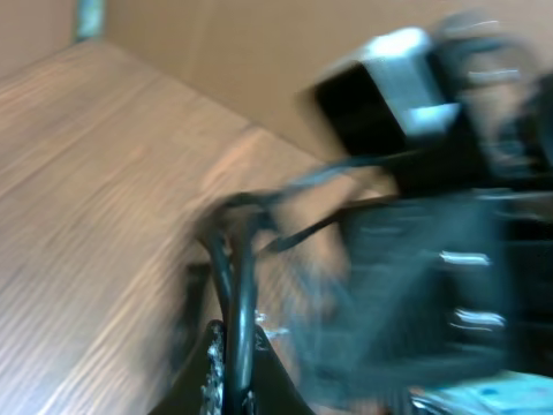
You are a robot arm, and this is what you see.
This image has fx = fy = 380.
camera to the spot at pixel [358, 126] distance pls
159 millimetres.
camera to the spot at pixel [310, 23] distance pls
635 millimetres.
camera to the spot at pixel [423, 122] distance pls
147 millimetres.
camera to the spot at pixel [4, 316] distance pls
371 millimetres.
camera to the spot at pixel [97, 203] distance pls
506 millimetres.
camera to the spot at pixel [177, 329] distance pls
447 millimetres.
